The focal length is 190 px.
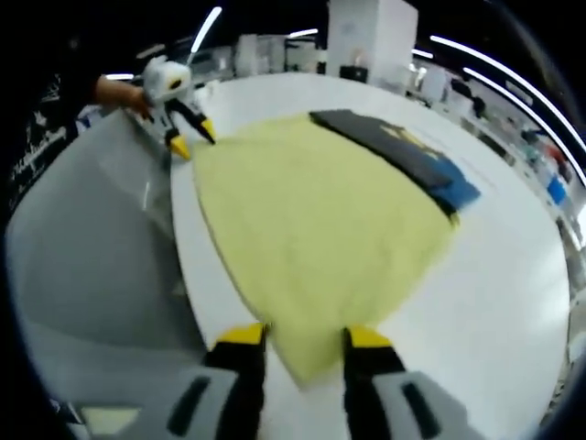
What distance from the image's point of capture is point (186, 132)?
0.350 m

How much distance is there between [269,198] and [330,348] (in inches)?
5.84

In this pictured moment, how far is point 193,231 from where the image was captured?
0.165 m

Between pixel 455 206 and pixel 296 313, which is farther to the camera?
pixel 455 206

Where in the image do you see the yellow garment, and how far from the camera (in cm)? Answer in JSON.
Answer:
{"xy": [320, 220], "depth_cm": 17.6}

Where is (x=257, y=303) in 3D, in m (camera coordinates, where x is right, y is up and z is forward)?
(-0.030, -0.047, 0.127)

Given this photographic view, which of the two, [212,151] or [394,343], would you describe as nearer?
[394,343]

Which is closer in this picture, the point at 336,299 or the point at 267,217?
the point at 336,299

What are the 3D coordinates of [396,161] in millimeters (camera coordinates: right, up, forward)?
(143, 111, 247)

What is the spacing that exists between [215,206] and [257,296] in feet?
0.355

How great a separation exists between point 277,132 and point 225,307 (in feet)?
0.948

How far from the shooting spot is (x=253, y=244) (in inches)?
6.21

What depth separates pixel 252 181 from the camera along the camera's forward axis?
0.211 m

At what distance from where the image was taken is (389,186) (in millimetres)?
213

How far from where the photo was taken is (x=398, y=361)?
0.212 feet

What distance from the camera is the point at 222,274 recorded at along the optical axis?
0.140 meters

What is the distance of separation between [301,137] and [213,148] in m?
0.145

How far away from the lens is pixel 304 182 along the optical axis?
0.686ft
